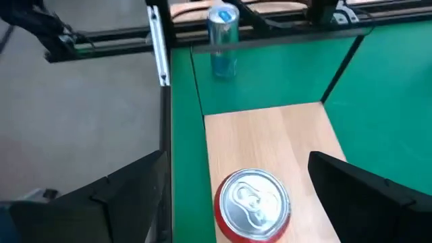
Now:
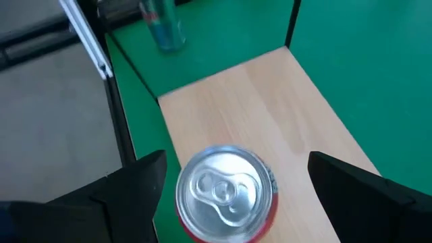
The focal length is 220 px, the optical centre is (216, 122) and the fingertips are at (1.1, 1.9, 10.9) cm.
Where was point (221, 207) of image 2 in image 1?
[250, 213]
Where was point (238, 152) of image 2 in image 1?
[269, 177]
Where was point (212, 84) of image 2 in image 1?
[252, 117]
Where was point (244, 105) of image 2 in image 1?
[274, 141]
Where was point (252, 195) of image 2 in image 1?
[273, 209]
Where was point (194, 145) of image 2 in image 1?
[226, 160]
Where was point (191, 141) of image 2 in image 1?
[224, 156]
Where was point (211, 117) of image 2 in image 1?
[245, 143]
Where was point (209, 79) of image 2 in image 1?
[250, 112]
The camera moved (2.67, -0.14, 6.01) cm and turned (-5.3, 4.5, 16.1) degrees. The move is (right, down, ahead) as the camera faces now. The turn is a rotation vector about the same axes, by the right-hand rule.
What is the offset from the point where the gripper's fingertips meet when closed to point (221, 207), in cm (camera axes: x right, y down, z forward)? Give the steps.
Same point in image 1: (250, 213)
Lens distortion: small
With the camera's turn undone = (250, 213) rotated by (5.3, -4.5, -16.1) degrees = (252, 179)
Disparity in x = 252 - 221 = 31 px
Pixels from centre = 252 - 216 = 36 px
Depth = (focal length * move right - pixels from centre * move ahead) / disparity = (220 * 2.67 - 36 * 6.01) / 31 = (587.4 - 216.36) / 31 = 371.04 / 31 = 12.0 cm
Right of the camera = (x - centre x) * depth / focal length = (221 - 216) * 12.0 / 220 = 0.3 cm
Down from the camera = (y - centre y) * depth / focal length = (207 - 122) * 12.0 / 220 = 4.6 cm
From the fingertips = (right, down, depth) - fingertips = (0.3, 4.6, 12.0) - (1.1, 1.9, 10.9) = (-0.8, 2.7, 1.1) cm
Is that point where the fingertips would close? no
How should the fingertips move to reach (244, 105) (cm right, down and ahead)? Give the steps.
Same point in image 1: (274, 141)
Lens distortion: small
With the camera's turn undone = (274, 141) rotated by (5.3, -4.5, -16.1) degrees = (256, 107)
Disparity in x = 256 - 244 = 12 px
Pixels from centre = 256 - 216 = 40 px
Depth = (focal length * move right - pixels from centre * move ahead) / disparity = (220 * 2.67 - 40 * 6.01) / 12 = (587.4 - 240.4) / 12 = 347 / 12 = 28.9 cm
Right of the camera = (x - centre x) * depth / focal length = (244 - 216) * 28.9 / 220 = 3.7 cm
Down from the camera = (y - centre y) * depth / focal length = (105 - 122) * 28.9 / 220 = -2.2 cm
From the fingertips = (right, down, depth) - fingertips = (3.7, -2.2, 28.9) - (1.1, 1.9, 10.9) = (2.6, -4.1, 18.0) cm
Is that point where the fingertips would close? no
